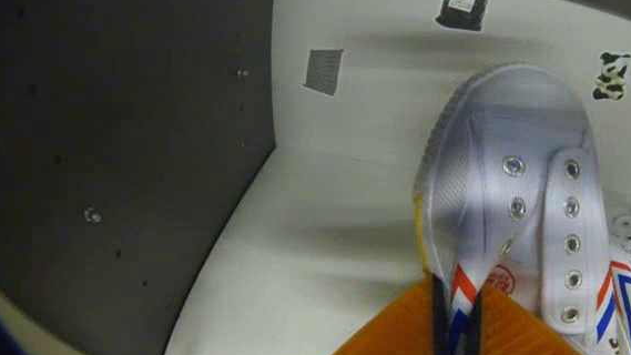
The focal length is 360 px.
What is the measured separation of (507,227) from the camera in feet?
0.40

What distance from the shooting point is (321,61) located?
0.26 m

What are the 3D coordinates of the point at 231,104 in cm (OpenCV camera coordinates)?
(-5.9, -5.1, 23.0)

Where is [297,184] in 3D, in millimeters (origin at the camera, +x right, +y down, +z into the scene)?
(-15, 7, 287)

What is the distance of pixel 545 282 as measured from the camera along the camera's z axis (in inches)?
4.59

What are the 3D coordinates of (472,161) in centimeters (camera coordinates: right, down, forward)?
(6.1, -0.7, 12.8)

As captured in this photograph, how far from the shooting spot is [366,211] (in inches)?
10.30

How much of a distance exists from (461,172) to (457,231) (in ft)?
0.09

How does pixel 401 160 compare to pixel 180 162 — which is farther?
pixel 401 160

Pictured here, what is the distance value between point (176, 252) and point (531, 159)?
19.3 cm

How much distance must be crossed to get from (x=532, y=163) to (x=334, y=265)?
0.474 ft

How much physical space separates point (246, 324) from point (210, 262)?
0.05 metres

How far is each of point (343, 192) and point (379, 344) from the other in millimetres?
186

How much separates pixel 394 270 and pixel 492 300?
10.4 centimetres

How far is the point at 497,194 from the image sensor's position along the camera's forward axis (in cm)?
12.4

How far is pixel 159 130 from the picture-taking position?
0.16m

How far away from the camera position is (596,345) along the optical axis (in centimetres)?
10.3

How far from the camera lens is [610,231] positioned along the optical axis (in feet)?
0.58

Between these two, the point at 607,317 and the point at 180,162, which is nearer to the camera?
the point at 607,317

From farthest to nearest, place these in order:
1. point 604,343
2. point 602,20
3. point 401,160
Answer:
point 401,160 → point 602,20 → point 604,343

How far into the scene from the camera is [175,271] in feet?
0.63

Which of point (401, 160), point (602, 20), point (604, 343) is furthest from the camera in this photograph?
point (401, 160)
